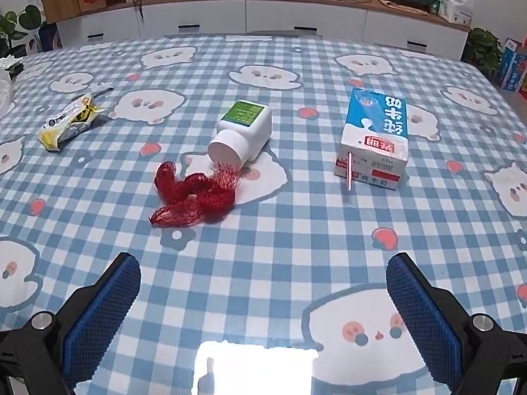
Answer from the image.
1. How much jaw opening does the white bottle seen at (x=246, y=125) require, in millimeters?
51 millimeters wide.
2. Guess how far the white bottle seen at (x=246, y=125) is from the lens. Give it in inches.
Maybe 11.1 inches.
